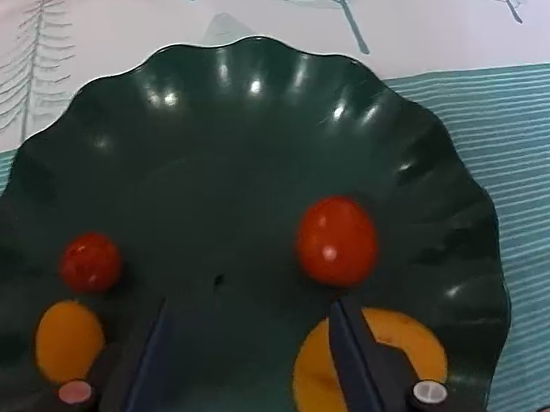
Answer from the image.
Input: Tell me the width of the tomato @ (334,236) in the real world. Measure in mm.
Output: 32 mm
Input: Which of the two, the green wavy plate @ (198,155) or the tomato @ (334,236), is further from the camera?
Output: The green wavy plate
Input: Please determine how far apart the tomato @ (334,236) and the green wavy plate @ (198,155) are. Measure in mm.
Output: 80 mm
